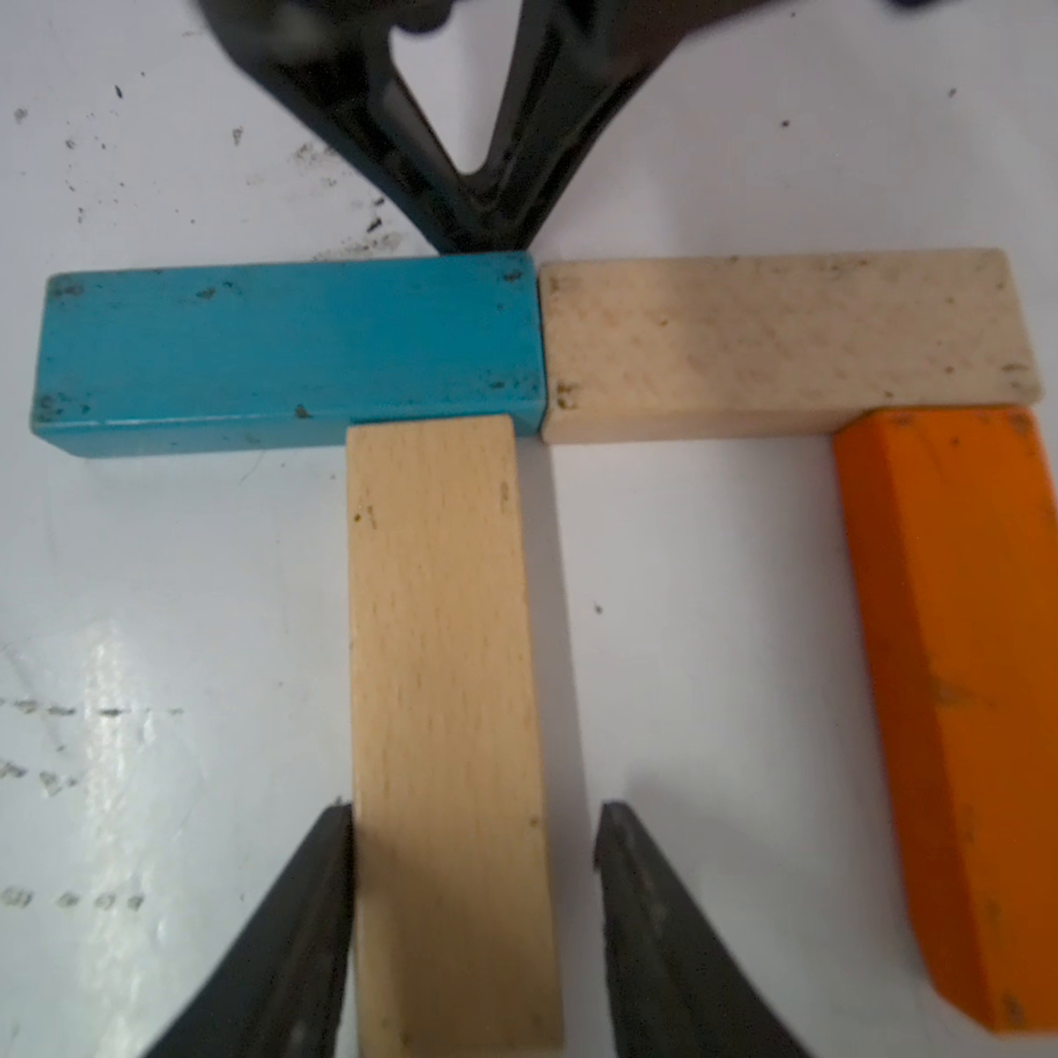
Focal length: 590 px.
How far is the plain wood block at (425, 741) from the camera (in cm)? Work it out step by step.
True size ≈ 2.9 cm
Endpoints: (352, 745), (539, 735)
Apparent size = √((539 - 352)² + (745 - 735)²) = 187 px
Depth = focal length · true size / apparent size = 590 · 2.9 / 187 = 9.1 cm
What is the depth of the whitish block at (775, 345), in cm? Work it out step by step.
True size ≈ 8.9 cm
Endpoints: (544, 354), (1029, 336)
Apparent size = √((1029 - 544)² + (354 - 336)²) = 485 px
Depth = focal length · true size / apparent size = 590 · 8.9 / 485 = 10.8 cm
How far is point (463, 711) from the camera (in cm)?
9.2
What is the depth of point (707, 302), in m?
0.108
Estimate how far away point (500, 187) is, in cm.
10.9
